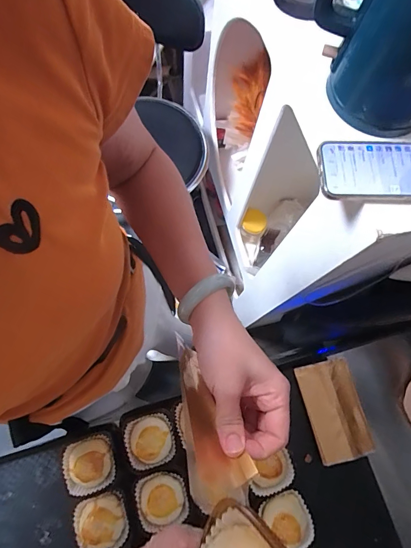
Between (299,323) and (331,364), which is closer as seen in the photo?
(331,364)

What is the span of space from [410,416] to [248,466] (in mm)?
447

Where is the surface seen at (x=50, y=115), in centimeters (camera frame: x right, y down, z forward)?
(-8.3, -8.6, 17.6)

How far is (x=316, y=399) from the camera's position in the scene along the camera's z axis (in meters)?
0.55

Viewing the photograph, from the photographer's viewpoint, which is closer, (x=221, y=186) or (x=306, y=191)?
(x=306, y=191)

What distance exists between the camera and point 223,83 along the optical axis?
98.1 cm

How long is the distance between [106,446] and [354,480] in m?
0.37

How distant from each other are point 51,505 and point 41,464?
2.19 inches

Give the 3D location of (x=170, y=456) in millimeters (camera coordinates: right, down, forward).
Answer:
(-51, 260, 508)

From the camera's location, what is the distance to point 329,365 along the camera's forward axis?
1.848 feet

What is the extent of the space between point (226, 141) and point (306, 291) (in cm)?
58.7

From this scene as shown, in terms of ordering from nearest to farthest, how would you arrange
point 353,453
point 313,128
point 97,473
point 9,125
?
1. point 9,125
2. point 97,473
3. point 353,453
4. point 313,128

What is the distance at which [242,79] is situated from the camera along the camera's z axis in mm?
951

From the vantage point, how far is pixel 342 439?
20.90 inches

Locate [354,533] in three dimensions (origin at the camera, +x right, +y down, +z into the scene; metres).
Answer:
(0.217, 0.379, 0.535)

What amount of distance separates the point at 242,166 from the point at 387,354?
636 millimetres

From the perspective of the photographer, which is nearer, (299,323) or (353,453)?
(353,453)

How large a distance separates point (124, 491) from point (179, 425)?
11.1cm

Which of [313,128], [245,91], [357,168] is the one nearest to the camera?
[357,168]

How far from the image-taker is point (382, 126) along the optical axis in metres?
0.45

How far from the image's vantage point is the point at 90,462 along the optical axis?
481mm

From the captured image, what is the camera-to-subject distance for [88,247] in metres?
0.22

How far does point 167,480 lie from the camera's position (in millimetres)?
496
